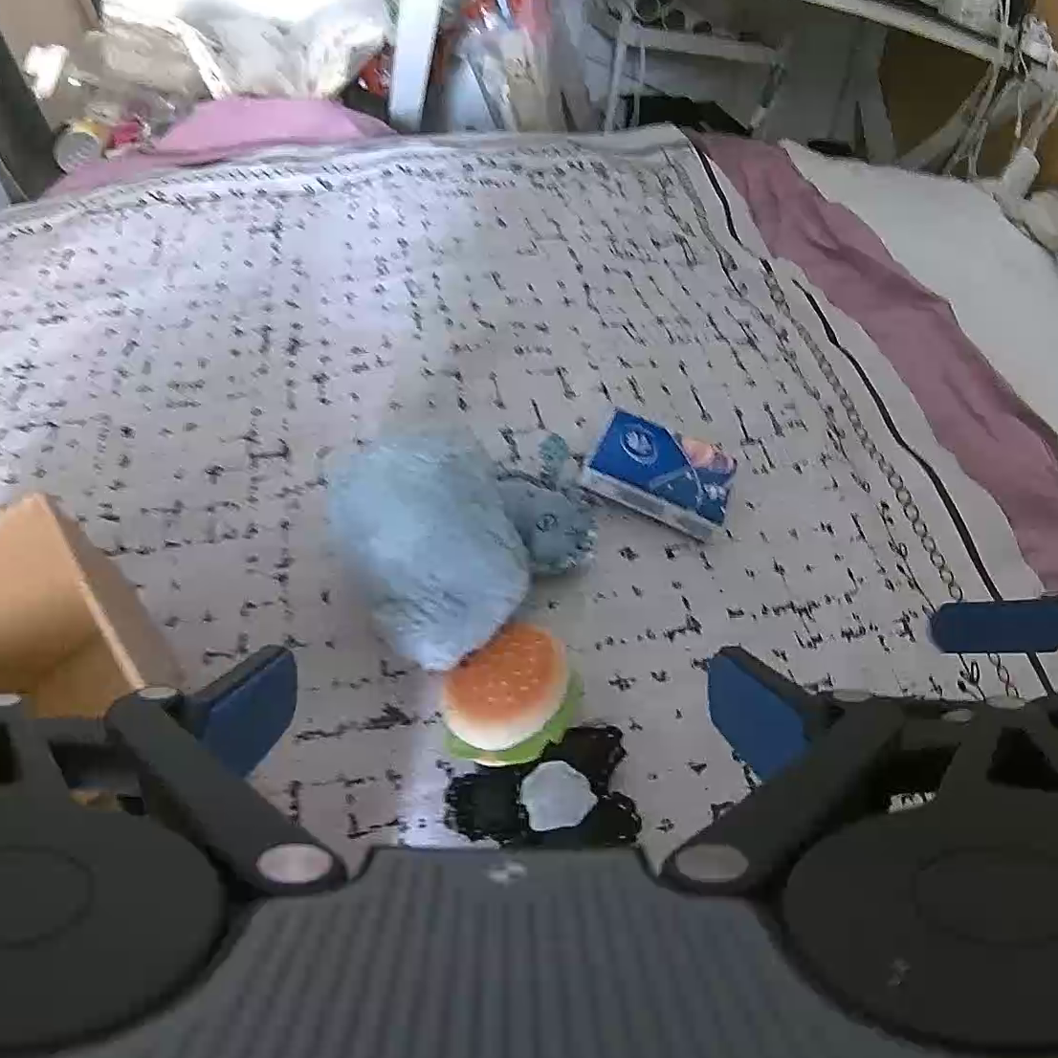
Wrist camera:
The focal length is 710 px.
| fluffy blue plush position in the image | [426, 551] |
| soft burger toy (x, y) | [507, 694] |
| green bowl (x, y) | Green bowl not found. |
